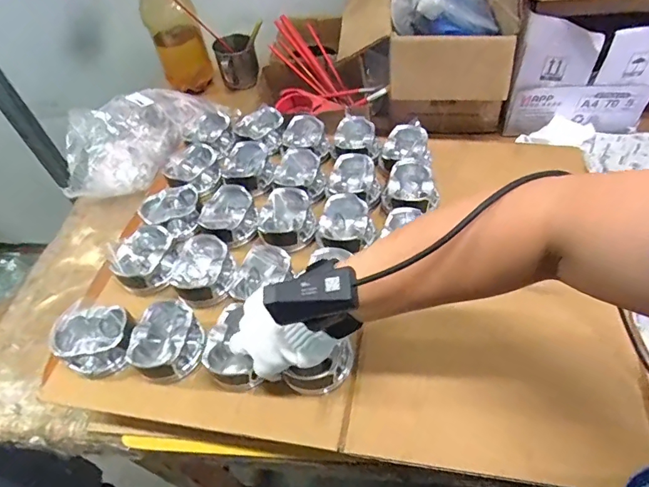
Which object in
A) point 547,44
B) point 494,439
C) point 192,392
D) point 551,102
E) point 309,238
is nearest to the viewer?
point 494,439

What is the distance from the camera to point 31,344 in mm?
653

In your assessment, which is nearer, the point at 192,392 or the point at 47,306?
the point at 192,392

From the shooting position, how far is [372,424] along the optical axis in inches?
17.97

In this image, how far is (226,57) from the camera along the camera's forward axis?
3.221 feet

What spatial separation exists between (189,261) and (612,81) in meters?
0.71

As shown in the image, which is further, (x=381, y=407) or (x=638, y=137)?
(x=638, y=137)

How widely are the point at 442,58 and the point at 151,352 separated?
59.9cm

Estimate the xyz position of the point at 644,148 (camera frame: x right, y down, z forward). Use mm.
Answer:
(543, -162, 739)

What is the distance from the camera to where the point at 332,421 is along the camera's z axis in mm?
463

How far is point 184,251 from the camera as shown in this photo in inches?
22.87

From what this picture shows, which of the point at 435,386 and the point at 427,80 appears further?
the point at 427,80

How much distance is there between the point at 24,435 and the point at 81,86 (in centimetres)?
104.2

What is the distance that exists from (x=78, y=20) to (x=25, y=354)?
0.89 meters

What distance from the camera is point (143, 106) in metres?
0.81

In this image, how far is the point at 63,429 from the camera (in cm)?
55.9

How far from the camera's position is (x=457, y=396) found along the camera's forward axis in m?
0.47

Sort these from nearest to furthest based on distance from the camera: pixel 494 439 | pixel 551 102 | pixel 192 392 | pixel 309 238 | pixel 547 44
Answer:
pixel 494 439 → pixel 192 392 → pixel 309 238 → pixel 547 44 → pixel 551 102

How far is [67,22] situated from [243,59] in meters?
0.52

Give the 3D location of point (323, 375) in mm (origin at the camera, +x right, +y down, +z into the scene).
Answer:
(-1, 130, 444)

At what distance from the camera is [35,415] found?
1.872ft

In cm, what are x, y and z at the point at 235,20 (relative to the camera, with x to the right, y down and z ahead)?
(-20.9, -52.4, 107.3)

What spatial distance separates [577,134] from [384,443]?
25.39 inches
